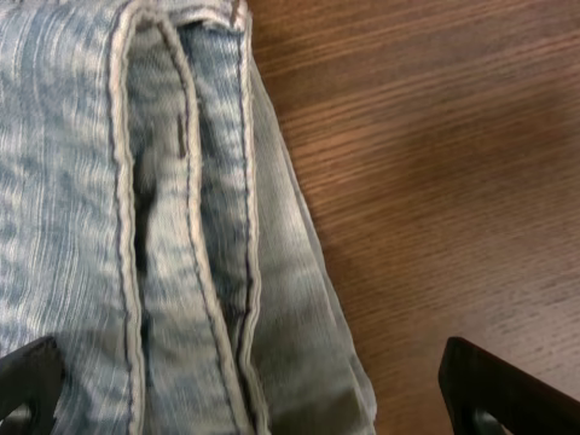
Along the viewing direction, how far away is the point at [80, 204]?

10.3 cm

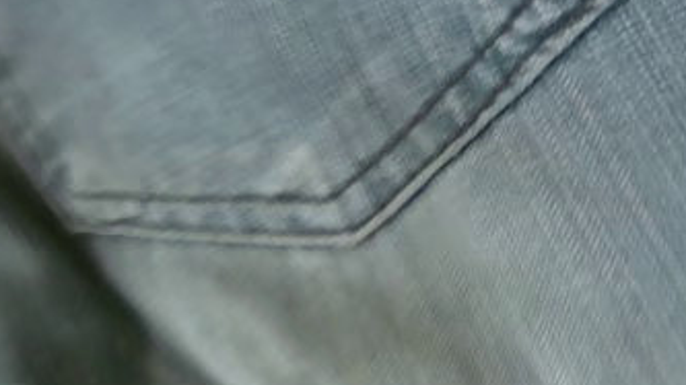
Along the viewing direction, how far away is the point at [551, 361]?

12.1 cm

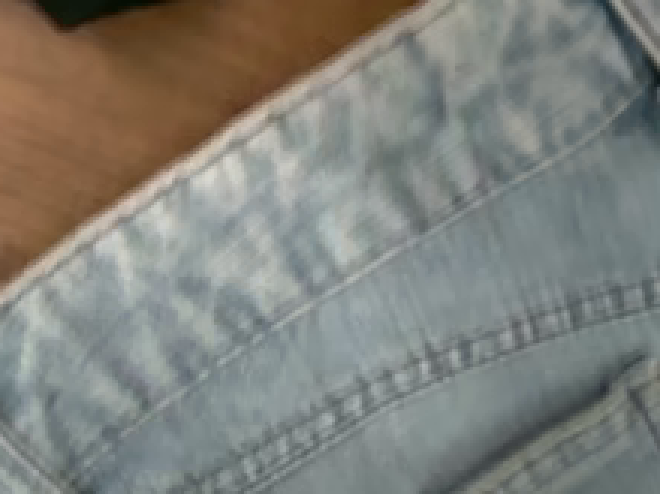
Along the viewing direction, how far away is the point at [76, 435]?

21.0 cm

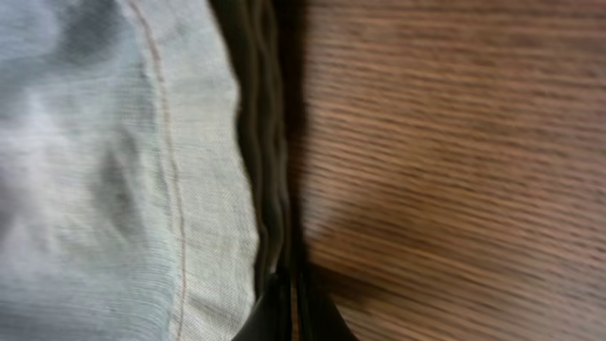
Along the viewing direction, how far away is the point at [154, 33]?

9.8 cm

